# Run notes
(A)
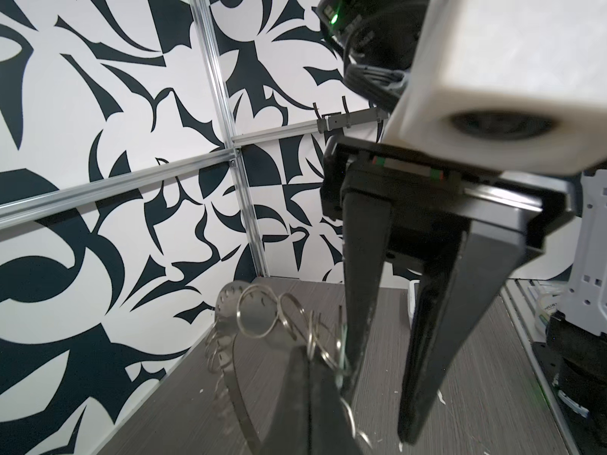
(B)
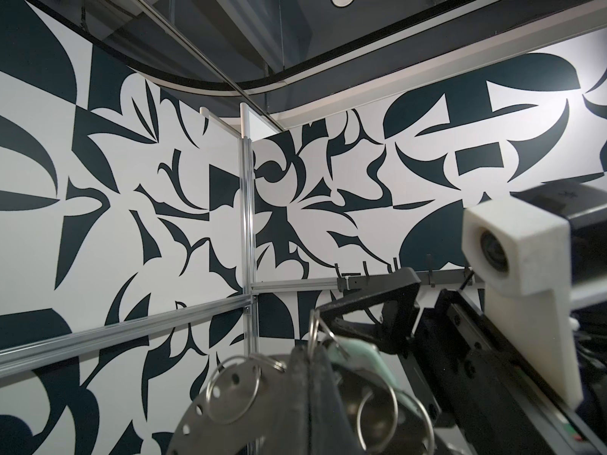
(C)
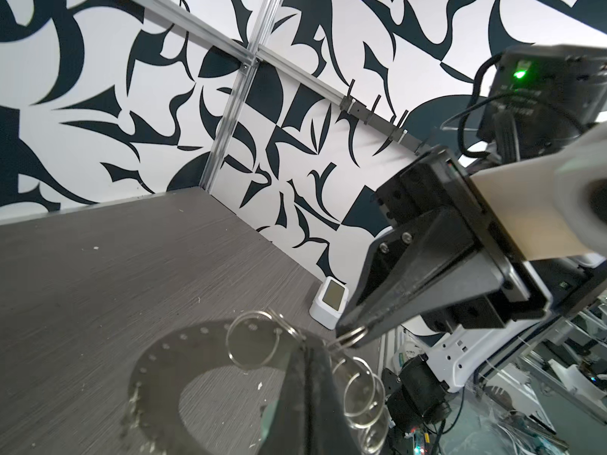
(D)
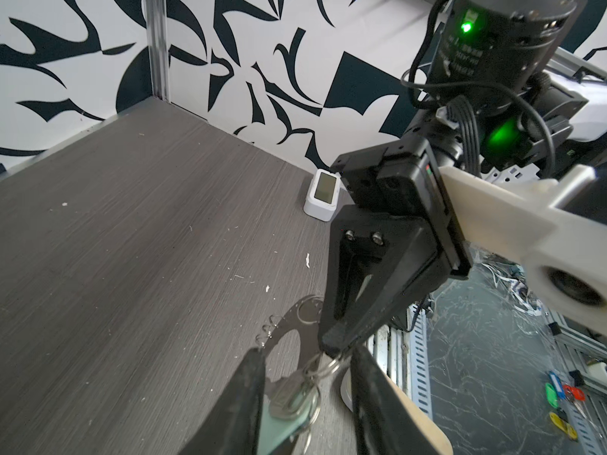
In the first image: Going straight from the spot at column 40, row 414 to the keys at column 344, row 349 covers 0.60 meters.
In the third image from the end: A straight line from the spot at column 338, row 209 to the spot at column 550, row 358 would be 0.66 meters long.
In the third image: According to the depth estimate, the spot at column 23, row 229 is 0.45 meters from the camera.
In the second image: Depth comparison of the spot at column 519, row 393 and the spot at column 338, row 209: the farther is the spot at column 338, row 209.
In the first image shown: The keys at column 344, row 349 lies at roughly 0.10 meters from the camera.
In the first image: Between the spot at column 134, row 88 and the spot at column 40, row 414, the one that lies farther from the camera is the spot at column 134, row 88.
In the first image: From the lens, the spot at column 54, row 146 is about 0.44 meters away.
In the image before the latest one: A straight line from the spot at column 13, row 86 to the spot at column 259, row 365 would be 0.56 meters long.
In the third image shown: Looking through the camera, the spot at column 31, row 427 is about 0.28 meters away.
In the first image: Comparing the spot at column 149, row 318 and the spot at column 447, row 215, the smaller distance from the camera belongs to the spot at column 447, row 215.
